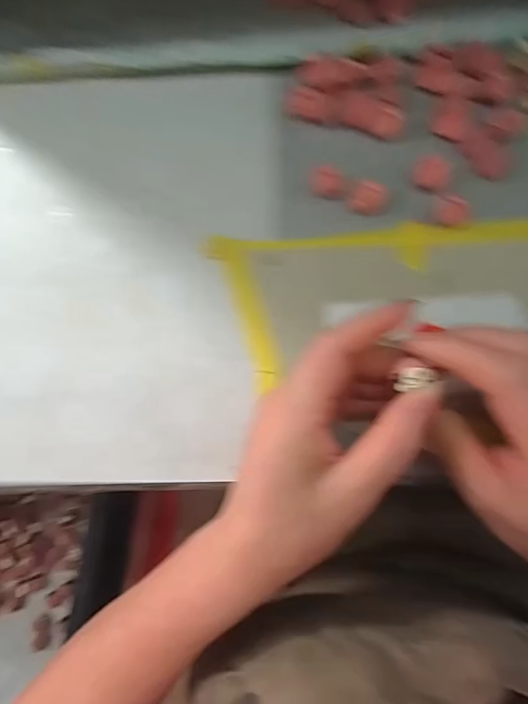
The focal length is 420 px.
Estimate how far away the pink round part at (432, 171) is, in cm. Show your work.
Endpoints: (412, 173), (451, 173)
True size: about 2.5 cm
Size in pixels = 451 - 412 = 39 px
Depth = focal length * true size / size in pixels = 420 * 2.5 / 39 = 26.9 cm
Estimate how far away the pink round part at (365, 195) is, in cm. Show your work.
Endpoints: (348, 198), (389, 198)
True size: about 2.6 cm
Size in pixels = 389 - 348 = 41 px
Depth = focal length * true size / size in pixels = 420 * 2.6 / 41 = 26.6 cm
